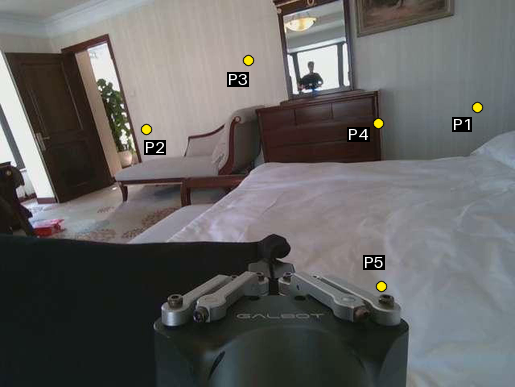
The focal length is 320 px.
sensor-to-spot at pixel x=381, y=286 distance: 2.0 ft
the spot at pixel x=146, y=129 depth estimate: 14.5 ft
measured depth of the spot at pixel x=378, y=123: 9.2 ft
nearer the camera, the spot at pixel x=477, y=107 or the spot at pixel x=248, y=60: the spot at pixel x=477, y=107
